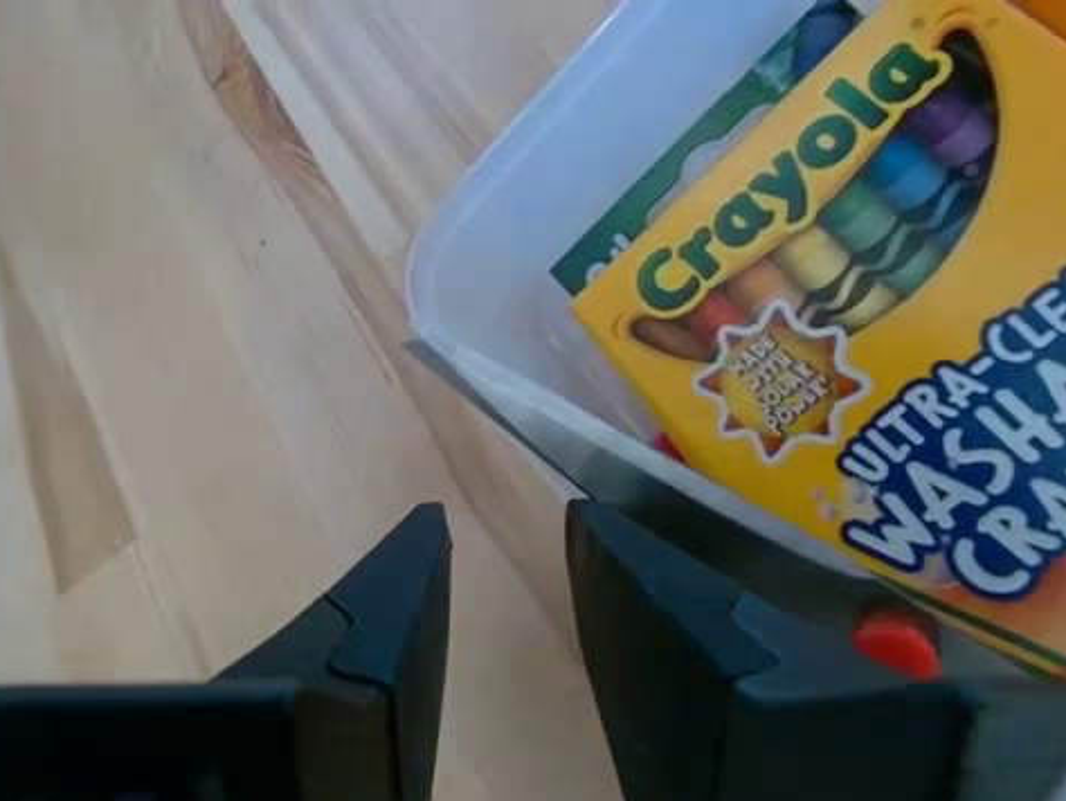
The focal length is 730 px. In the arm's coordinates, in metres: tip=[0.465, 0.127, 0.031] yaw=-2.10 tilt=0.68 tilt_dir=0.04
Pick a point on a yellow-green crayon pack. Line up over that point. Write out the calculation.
Yellow-green crayon pack: pixel (871, 318)
Spot straight below the gripper: (566, 537)
Gap right in the picture ~ 0.048 m
Gap up in the picture ~ 0.026 m
Picture right, in the arm's axes = (cos(yaw), sin(yaw)) = (cos(-2.10), sin(-2.10)) = (-0.505, -0.863)
Picture up, in the arm's axes = (-sin(yaw), cos(yaw)) = (0.863, -0.505)
Move = gap right * picture right + gap up * picture up = 0.048 * (-0.505, -0.863) + 0.026 * (0.863, -0.505) = (-0.002, -0.055) m
New position = tip + move = (0.465, 0.127) + (-0.002, -0.055) = (0.463, 0.072) m
Length of the move = sqrt((-0.002)**2 + (-0.055)**2) = 0.055 m
Lined up before moving (within 0.02 m)? 0.055 >= 0.02, so no
